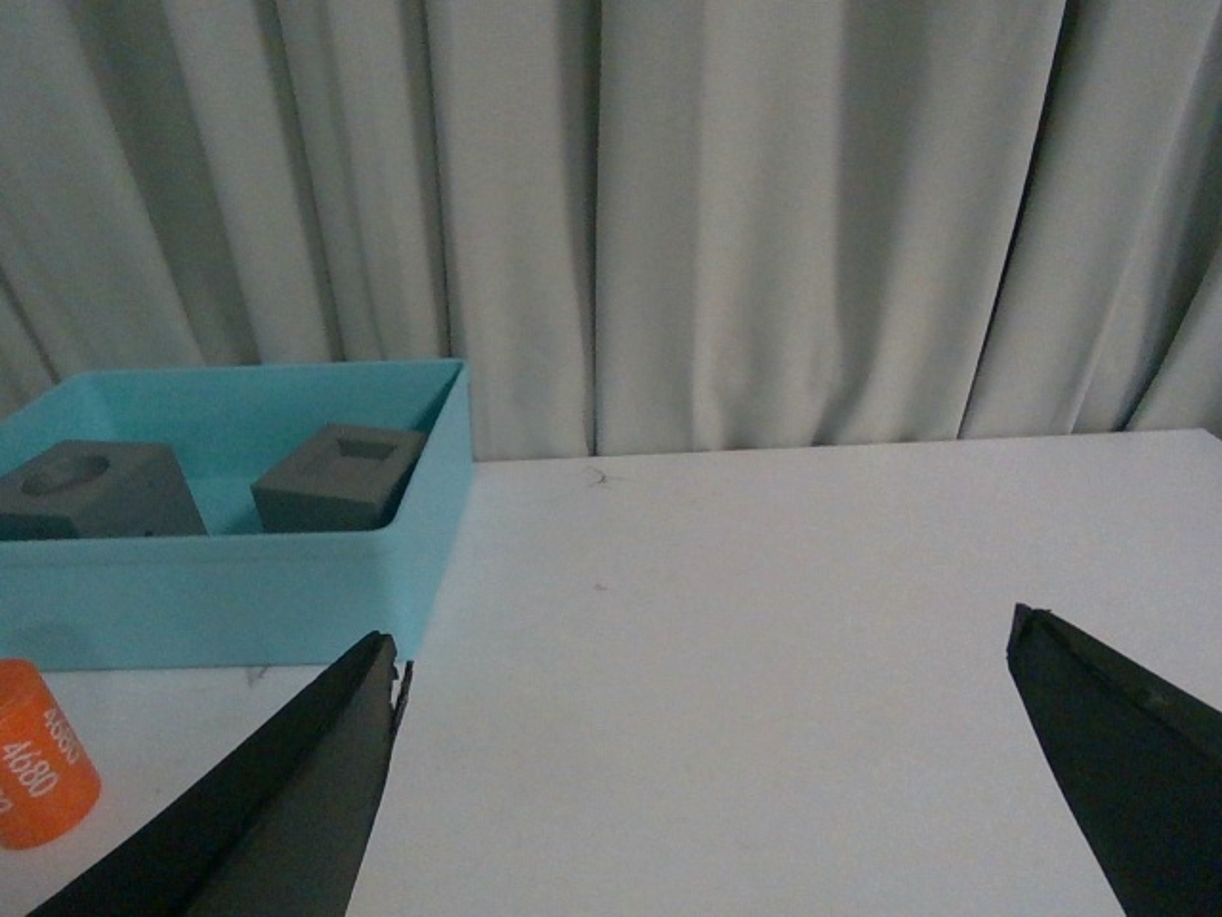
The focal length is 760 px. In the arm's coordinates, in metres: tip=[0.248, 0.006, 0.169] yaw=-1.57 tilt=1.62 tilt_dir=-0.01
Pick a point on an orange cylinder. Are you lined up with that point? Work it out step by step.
Orange cylinder: pixel (48, 778)
Spot straight below the gripper: below the image
Gap right in the image ≈ -0.277 m
Gap up in the image ≈ 0.165 m
Image right, in the arm's axes = (cos(yaw), sin(yaw)) = (cos(-1.57), sin(-1.57)) = (0.001, -1.000)
Image up, in the arm's axes = (-sin(yaw), cos(yaw)) = (1.000, 0.001)
Move = gap right × image right + gap up × image up = -0.277 × (0.001, -1.000) + 0.165 × (1.000, 0.001) = (0.165, 0.277) m
Goal = tip + move = (0.248, 0.006) + (0.165, 0.277) = (0.413, 0.283) m
Length of the move = √(0.165² + 0.277²) = 0.322 m
Lined up (within 0.02 m)? 0.322 ≥ 0.02, so no
